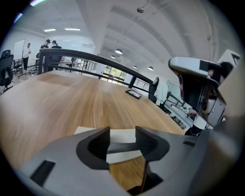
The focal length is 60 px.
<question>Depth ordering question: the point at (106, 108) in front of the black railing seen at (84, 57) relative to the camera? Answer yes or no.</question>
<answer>Yes.</answer>
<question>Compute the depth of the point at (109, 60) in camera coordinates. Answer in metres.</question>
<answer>Approx. 0.660 metres.</answer>
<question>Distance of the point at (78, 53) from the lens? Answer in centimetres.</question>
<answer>Approx. 48.4 centimetres.</answer>
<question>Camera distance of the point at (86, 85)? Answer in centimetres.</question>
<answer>Approx. 37.6 centimetres.</answer>
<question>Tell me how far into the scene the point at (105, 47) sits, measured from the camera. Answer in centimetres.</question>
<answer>Approx. 440.9 centimetres.</answer>
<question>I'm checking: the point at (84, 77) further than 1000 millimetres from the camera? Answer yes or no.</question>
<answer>No.</answer>
